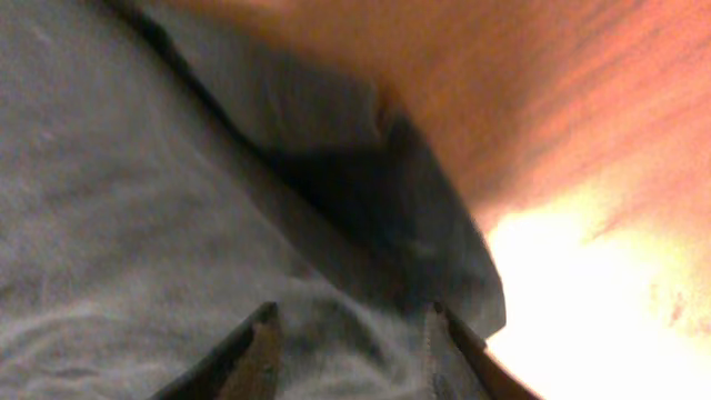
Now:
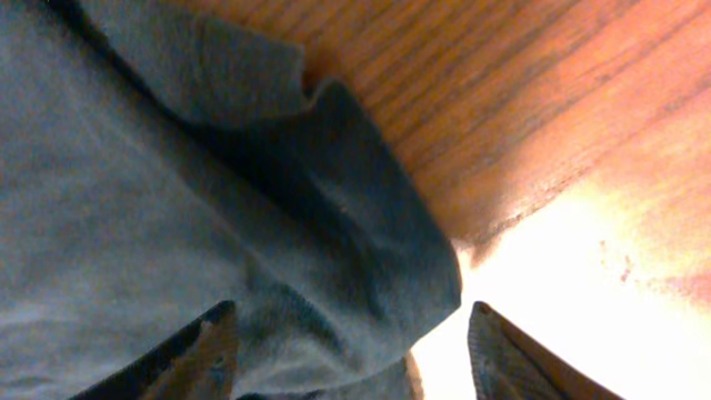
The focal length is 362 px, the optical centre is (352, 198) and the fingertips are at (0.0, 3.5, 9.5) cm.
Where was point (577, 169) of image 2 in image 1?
[631, 205]
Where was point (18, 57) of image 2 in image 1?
[113, 83]
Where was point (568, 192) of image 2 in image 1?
[620, 226]
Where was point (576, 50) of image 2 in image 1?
[638, 92]
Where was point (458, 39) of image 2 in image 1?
[518, 74]
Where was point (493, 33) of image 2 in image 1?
[555, 72]
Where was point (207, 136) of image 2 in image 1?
[273, 159]
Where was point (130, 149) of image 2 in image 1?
[200, 165]
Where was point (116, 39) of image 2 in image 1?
[199, 67]
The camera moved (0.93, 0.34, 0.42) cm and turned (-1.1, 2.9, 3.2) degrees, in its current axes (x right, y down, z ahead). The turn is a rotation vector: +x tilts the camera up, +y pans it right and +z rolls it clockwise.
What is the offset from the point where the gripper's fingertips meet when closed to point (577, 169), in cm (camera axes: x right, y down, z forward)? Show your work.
In image 1: (631, 205)
Lens distortion: small
With the camera's turn undone = (631, 205) rotated by (1.1, -2.9, -3.2) degrees = (603, 183)
Disparity in x = 603 - 577 = 26 px
Pixels from centre = 603 - 352 = 251 px
Depth = (focal length × move right - pixels from centre × move ahead) / disparity = (362 × 0.93 - 251 × 0.42) / 26 = (336.66 - 105.42) / 26 = 231.24 / 26 = 8.9 cm
Right of the camera = (x - centre x) × depth / focal length = (577 - 352) × 8.9 / 362 = 5.5 cm
Down from the camera = (y - centre y) × depth / focal length = (169 - 198) × 8.9 / 362 = -0.7 cm
Offset = (right, down, depth) - fingertips = (5.5, -0.7, 8.9) - (0.0, 3.5, 9.5) = (5.5, -4.2, -0.6) cm
Between the fingers? no
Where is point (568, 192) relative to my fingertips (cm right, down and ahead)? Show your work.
In image 1: (620, 226)
Lens distortion: small
With the camera's turn undone = (620, 226) rotated by (1.1, -2.9, -3.2) degrees = (593, 204)
Disparity in x = 593 - 568 = 25 px
Pixels from centre = 593 - 352 = 241 px
Depth = (focal length × move right - pixels from centre × move ahead) / disparity = (362 × 0.93 - 241 × 0.42) / 25 = (336.66 - 101.22) / 25 = 235.44 / 25 = 9.4 cm
Right of the camera = (x - centre x) × depth / focal length = (568 - 352) × 9.4 / 362 = 5.6 cm
Down from the camera = (y - centre y) × depth / focal length = (192 - 198) × 9.4 / 362 = -0.2 cm
Offset = (right, down, depth) - fingertips = (5.6, -0.2, 9.4) - (0.0, 3.5, 9.5) = (5.6, -3.7, -0.1) cm
Between the fingers? no
